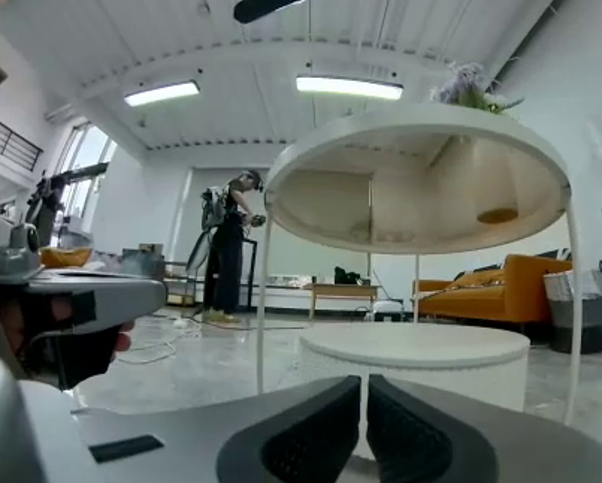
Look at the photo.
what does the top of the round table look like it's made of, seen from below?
it seems to be made of smooth, shiny glass or a glossy plastic.
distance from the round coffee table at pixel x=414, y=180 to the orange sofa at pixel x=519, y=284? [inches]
46.2 inches.
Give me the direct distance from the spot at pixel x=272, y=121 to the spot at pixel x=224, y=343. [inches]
133.5 inches.
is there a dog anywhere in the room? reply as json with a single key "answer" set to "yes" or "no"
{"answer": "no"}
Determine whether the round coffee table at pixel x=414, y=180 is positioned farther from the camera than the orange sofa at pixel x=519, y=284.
No.
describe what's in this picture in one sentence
a wide-angle view past a gripper's dark jaws shows a bright, high-ceilinged room with round white tables, an orange sofa, and a person in dark clothes standing in the background.
